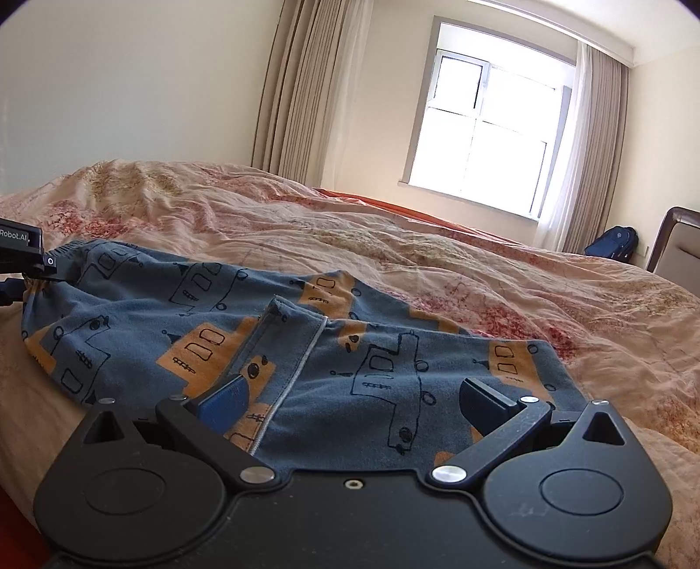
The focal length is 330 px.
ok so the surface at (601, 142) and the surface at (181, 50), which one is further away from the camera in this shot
The surface at (601, 142), by depth.
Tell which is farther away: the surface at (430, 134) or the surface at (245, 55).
The surface at (430, 134) is the farther one.
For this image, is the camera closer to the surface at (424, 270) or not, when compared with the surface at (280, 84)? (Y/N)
Y
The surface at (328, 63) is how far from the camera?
Approximately 2.17 m.
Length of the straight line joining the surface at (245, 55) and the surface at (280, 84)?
Around 0.46 m, point to point.
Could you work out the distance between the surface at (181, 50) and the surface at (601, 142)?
Close to 3.18 m.
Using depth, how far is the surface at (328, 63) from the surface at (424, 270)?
Estimated: 2.64 m.
